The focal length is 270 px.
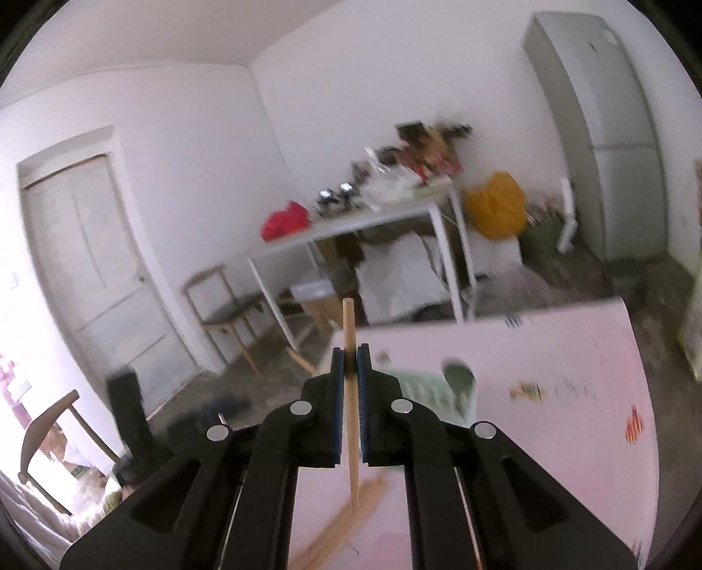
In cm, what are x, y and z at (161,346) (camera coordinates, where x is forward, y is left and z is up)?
(164.4, 139.4, -42.3)

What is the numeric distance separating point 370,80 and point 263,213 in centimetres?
154.8

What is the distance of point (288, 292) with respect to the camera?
2.253 metres

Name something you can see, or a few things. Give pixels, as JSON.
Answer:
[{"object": "door", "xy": [87, 272]}, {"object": "wooden chopstick", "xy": [351, 416]}, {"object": "holder", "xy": [421, 386]}, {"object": "loose chopsticks", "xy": [351, 513]}]

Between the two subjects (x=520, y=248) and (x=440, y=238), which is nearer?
(x=440, y=238)

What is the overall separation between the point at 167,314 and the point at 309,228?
1368mm

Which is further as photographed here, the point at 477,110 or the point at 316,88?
the point at 316,88

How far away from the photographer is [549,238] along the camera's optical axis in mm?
1450

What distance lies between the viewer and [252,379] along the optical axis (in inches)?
61.78

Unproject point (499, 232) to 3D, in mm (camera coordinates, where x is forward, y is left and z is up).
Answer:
(1460, -943, 359)

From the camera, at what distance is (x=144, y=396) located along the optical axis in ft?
4.754

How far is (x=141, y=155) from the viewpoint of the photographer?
52.80 inches

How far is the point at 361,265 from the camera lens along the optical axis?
1.578m

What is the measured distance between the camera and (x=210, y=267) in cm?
184.0

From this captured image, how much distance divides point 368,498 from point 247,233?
2209 mm

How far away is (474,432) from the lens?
6.2cm

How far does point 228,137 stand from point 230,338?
1.766m

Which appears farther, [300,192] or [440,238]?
[300,192]
